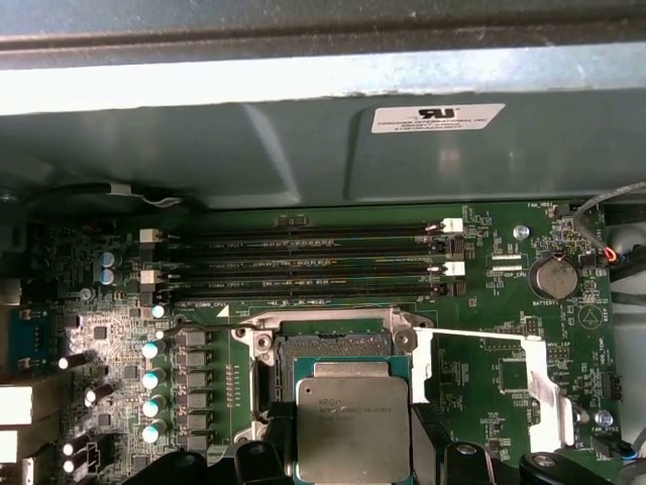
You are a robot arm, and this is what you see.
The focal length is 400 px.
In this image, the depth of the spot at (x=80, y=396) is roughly 207 mm.
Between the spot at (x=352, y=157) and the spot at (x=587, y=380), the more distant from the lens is the spot at (x=587, y=380).
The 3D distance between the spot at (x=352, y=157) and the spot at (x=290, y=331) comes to 108 mm.
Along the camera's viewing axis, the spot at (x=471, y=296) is 204 mm out.
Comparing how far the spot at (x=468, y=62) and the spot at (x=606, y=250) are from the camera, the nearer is the spot at (x=468, y=62).
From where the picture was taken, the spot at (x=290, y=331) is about 205 mm away.
